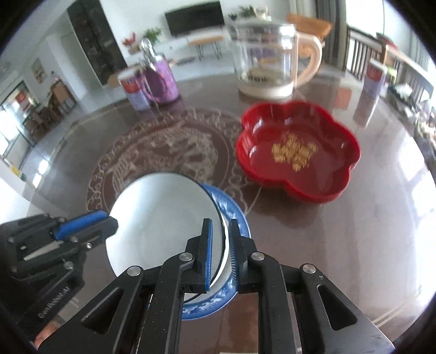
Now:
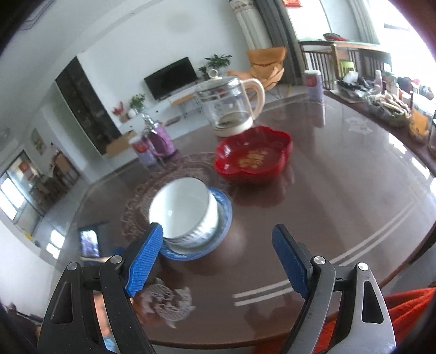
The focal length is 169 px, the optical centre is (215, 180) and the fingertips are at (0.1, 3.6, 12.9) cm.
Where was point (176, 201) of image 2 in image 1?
[156, 207]
